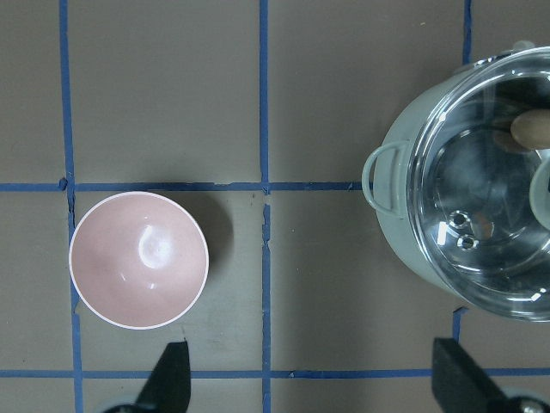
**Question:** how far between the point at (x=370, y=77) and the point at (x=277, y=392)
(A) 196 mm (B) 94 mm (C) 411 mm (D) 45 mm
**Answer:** C

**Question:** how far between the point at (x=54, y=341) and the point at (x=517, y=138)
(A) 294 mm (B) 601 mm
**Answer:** B

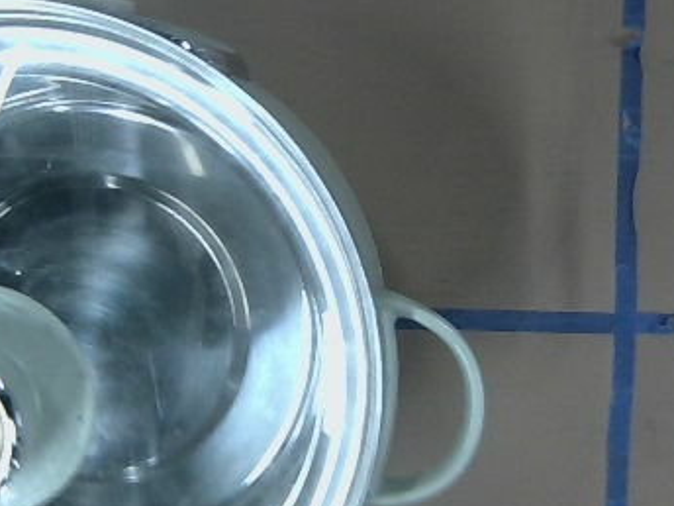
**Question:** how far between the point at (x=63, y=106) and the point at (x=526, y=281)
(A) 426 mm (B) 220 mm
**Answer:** B

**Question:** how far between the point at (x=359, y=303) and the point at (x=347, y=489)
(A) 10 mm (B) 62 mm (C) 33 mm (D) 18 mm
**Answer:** B

